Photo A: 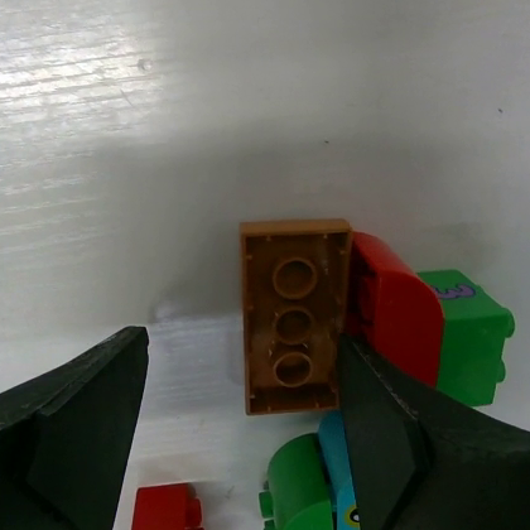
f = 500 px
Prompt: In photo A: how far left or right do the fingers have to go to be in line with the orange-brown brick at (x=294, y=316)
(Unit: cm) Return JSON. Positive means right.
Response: {"right_cm": 1.7}

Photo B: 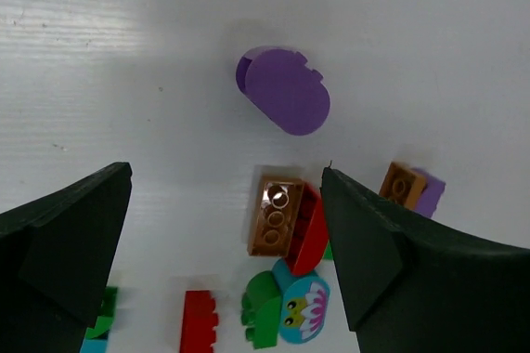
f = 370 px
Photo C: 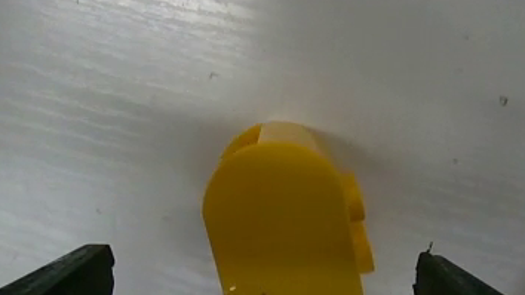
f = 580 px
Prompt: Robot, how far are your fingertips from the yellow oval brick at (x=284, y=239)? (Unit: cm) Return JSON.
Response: {"estimate_cm": 1.2}

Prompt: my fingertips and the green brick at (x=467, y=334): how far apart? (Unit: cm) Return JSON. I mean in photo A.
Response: {"estimate_cm": 6.5}

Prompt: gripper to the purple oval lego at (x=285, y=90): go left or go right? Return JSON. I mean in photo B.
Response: {"estimate": "right"}

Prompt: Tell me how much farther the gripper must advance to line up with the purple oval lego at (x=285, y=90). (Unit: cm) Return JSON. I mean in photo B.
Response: {"estimate_cm": 8.3}

